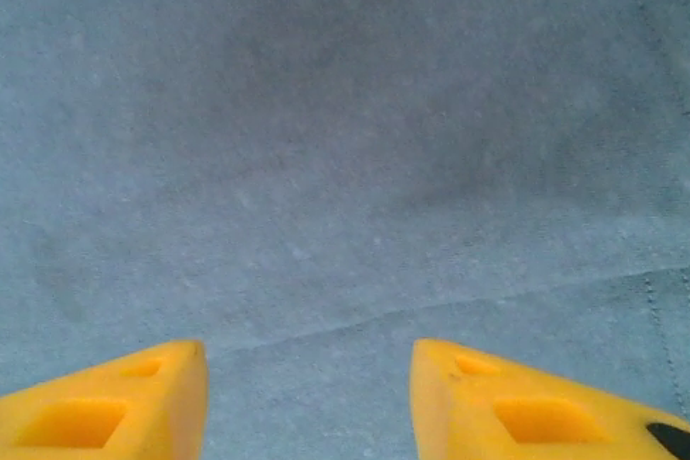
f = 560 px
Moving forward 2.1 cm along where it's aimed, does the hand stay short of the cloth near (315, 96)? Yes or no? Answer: yes
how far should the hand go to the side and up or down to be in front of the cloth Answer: 0.2 cm right, 3.0 cm up
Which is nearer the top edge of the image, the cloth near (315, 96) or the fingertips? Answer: the cloth near (315, 96)
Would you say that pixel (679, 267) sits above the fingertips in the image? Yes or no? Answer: yes
